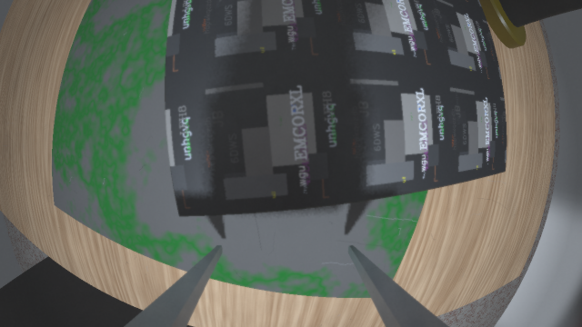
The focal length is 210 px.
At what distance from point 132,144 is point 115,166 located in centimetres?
2.3

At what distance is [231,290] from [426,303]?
0.188 meters

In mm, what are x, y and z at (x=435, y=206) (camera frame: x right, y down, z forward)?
(110, 33, 131)

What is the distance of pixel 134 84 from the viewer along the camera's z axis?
0.105 meters

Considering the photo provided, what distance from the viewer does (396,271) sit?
135 millimetres

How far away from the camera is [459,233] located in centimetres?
13.8

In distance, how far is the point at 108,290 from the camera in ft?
0.403

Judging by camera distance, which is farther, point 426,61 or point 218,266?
point 218,266

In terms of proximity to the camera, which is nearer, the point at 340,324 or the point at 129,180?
the point at 129,180

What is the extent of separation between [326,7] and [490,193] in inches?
8.34

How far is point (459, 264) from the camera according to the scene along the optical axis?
14.4cm

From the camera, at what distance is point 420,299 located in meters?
0.144

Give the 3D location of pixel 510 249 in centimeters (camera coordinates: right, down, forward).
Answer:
(30.2, 11.8, 15.5)

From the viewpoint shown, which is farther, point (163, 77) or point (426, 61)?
point (163, 77)

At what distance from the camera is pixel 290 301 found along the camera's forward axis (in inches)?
5.21

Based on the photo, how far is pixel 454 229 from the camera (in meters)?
0.136

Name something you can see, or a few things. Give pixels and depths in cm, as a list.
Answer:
- box (327,102): 8.4 cm

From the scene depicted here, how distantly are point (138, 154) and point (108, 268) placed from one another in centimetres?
11.9
